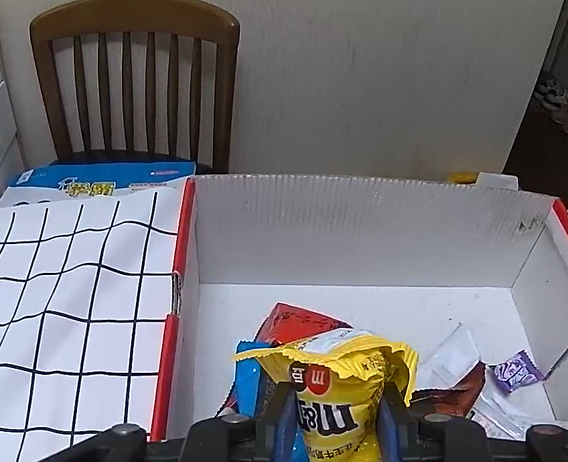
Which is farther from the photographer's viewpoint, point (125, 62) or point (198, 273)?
point (125, 62)

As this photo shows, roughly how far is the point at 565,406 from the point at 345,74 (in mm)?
936

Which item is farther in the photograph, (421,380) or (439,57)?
(439,57)

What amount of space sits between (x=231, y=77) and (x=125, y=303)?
652mm

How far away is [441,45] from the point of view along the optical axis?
107.1cm

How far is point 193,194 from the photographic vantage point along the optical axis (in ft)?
1.082

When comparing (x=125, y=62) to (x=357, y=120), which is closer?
(x=125, y=62)

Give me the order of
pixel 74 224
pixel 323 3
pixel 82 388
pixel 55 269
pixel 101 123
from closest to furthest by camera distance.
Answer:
pixel 82 388 < pixel 55 269 < pixel 74 224 < pixel 323 3 < pixel 101 123

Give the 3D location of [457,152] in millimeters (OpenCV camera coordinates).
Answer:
(464, -219, 1294)

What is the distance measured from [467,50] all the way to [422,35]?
0.416 feet

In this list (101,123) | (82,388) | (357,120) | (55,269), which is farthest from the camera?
(357,120)

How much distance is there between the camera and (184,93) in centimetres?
102.0

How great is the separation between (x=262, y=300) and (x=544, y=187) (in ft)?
6.117

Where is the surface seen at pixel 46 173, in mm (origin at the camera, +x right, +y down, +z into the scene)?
(-519, -133, 1005)

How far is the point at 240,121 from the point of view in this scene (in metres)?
1.157

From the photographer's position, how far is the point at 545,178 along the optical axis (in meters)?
1.938

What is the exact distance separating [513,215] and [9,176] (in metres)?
1.016

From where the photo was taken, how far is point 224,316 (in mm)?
379

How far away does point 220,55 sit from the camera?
2.947 feet

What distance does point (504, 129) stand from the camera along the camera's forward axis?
125.2cm

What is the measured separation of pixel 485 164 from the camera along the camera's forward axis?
52.37 inches

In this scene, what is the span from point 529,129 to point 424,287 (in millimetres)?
2198

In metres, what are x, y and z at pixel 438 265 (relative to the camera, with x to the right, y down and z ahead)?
(0.126, 0.027, 0.395)
